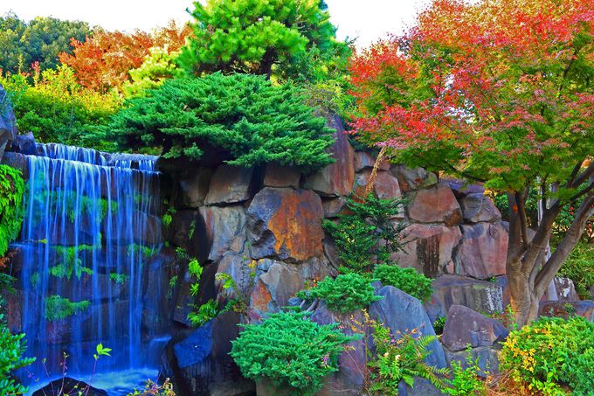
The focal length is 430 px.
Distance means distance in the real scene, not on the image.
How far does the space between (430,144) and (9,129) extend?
6.20m

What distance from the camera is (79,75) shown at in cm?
1539

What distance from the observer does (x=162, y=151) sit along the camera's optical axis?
7586 millimetres

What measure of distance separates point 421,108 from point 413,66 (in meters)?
0.92

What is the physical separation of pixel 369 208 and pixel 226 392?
4232 mm

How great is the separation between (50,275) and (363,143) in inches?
247

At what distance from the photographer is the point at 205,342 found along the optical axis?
6109mm

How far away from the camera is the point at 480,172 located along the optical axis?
6590mm

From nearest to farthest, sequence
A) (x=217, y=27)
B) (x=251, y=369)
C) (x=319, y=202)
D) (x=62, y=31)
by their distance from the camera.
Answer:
1. (x=251, y=369)
2. (x=319, y=202)
3. (x=217, y=27)
4. (x=62, y=31)

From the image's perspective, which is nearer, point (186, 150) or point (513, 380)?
point (513, 380)

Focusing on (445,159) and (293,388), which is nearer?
(293,388)

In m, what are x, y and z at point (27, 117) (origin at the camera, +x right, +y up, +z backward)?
(-6.40, 1.91, -10.33)

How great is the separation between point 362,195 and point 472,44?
3912 mm

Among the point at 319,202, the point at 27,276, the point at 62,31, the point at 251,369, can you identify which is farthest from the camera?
the point at 62,31

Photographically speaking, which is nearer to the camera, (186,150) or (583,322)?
(583,322)

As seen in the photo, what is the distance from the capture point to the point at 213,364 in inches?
236

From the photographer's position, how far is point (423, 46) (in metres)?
6.79

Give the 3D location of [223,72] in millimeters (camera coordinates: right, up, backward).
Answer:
(-1858, 3166, -10945)

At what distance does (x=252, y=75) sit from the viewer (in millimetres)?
8445

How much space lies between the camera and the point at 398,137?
6.35 meters

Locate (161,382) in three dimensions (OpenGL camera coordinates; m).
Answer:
(-2.08, -2.83, -6.67)

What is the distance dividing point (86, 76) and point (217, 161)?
9.88 meters

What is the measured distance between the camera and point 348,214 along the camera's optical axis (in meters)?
8.77
